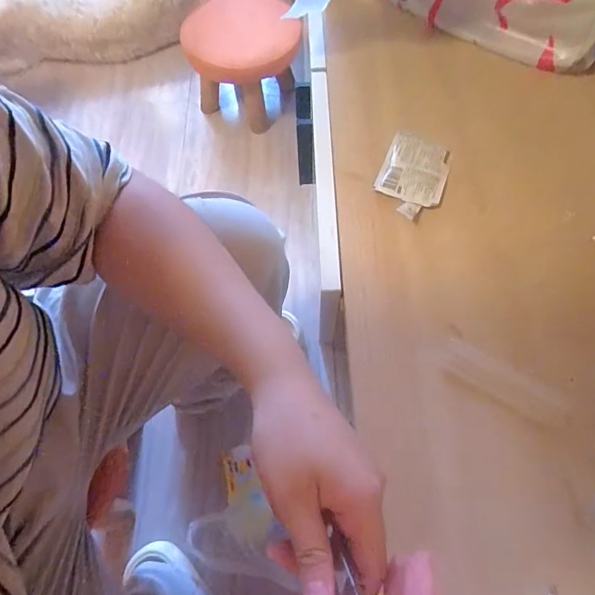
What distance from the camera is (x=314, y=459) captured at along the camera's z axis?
21.5cm

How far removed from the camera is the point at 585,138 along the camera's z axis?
0.452m

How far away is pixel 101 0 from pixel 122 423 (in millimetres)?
1244

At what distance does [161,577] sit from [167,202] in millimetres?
590

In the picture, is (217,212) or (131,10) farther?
(131,10)

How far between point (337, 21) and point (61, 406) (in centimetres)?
56.5

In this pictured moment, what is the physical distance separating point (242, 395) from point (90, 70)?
44.26 inches

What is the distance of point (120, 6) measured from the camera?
3.656 ft

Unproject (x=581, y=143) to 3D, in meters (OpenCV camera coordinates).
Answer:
(0.331, -0.179, 0.454)

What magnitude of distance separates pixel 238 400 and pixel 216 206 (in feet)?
1.428

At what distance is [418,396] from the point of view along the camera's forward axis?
1.032ft

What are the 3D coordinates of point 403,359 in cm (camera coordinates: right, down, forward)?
(8.9, 5.2, 32.4)

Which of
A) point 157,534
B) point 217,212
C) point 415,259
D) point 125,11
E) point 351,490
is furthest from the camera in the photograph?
point 125,11

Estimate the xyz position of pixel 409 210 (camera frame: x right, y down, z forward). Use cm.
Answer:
(10.7, -8.3, 37.1)

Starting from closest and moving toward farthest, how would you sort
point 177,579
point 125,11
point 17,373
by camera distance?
point 17,373, point 177,579, point 125,11

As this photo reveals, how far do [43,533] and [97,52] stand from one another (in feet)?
4.234

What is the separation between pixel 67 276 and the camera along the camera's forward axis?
0.296 metres

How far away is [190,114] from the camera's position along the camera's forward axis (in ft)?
3.861

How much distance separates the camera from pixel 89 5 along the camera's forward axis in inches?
43.65

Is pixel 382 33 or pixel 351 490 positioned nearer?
pixel 351 490

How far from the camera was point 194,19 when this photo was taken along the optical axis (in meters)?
1.086

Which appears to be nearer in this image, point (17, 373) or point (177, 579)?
point (17, 373)

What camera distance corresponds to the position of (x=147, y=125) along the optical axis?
1198 mm
